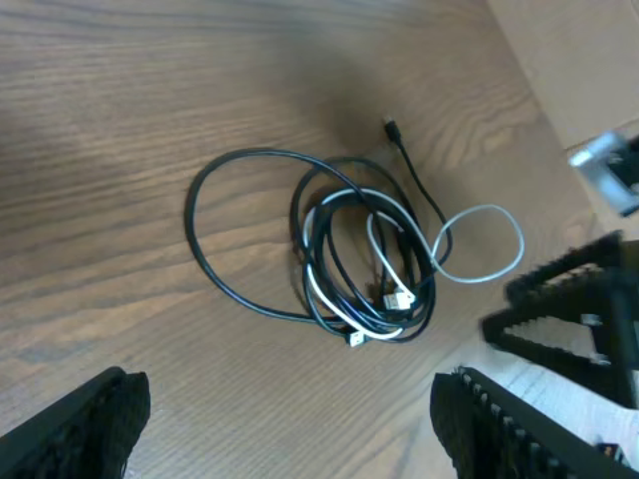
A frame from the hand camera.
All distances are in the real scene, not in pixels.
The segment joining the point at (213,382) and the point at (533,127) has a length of 68.8 cm.
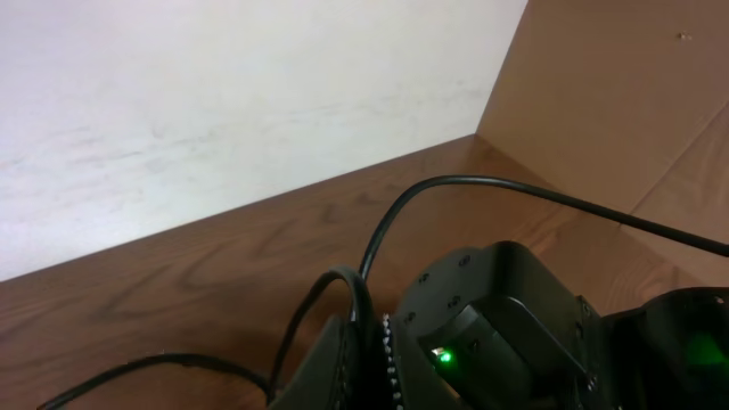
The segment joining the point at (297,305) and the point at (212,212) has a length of 21.3 cm.
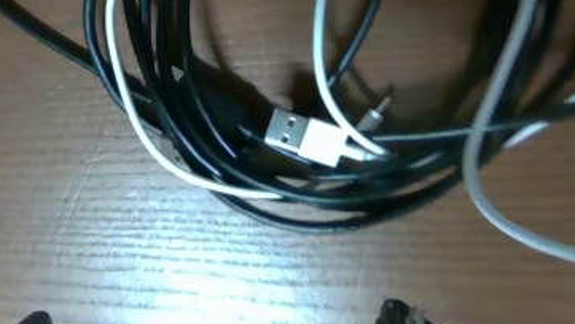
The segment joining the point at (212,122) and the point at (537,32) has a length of 11.2 cm.
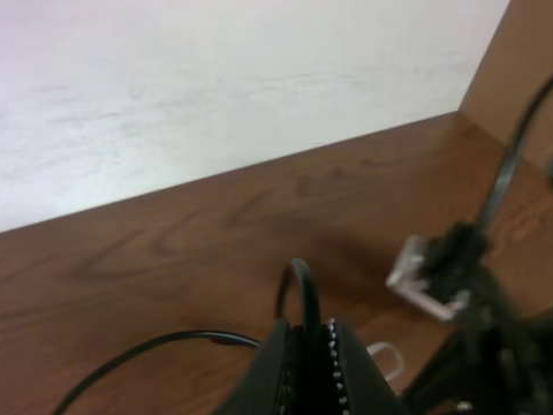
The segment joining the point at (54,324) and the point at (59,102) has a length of 24.2 cm.
